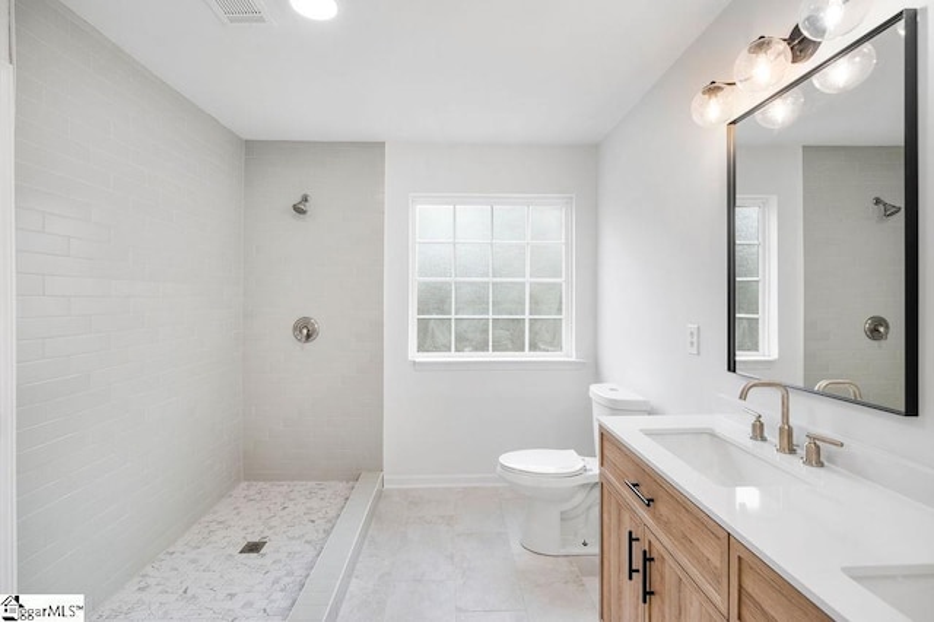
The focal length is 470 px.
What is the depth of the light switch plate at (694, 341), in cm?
196.3
